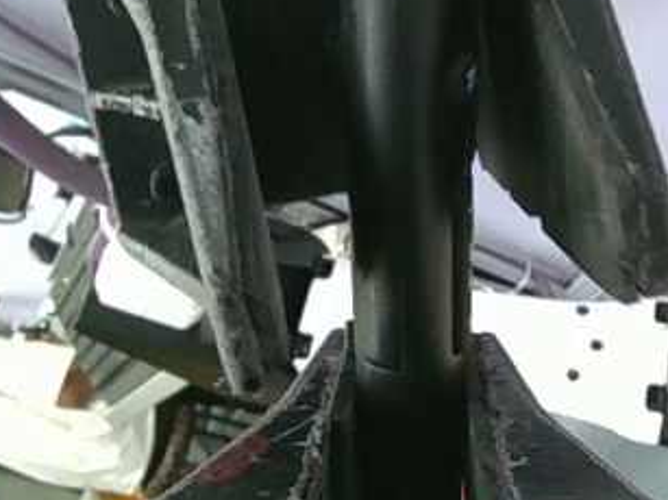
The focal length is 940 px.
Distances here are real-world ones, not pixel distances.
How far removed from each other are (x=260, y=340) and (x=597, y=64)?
0.061 meters

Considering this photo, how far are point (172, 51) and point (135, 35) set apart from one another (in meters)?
0.016

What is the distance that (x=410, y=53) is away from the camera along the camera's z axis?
9.3cm

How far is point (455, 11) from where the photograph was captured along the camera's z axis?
3.68 inches

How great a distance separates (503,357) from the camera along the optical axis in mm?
128

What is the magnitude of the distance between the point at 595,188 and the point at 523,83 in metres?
0.022

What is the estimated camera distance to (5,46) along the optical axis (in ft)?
2.424

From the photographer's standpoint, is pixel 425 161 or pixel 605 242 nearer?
pixel 425 161

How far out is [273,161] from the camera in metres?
0.156

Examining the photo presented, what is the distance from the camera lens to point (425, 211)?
99 millimetres

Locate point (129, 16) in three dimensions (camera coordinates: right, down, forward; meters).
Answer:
(-0.031, -0.036, 0.148)

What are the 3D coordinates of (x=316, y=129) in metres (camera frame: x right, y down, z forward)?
(-0.002, -0.020, 0.156)

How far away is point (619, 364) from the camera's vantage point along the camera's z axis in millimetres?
455

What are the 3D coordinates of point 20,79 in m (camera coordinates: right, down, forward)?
(-0.238, -0.132, 0.751)

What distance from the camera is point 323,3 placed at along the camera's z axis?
0.153 metres

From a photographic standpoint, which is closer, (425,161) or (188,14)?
(425,161)

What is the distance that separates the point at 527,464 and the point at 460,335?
2.0 cm

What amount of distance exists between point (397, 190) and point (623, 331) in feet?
1.280

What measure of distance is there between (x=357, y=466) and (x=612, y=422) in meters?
0.382

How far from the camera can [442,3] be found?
92 mm
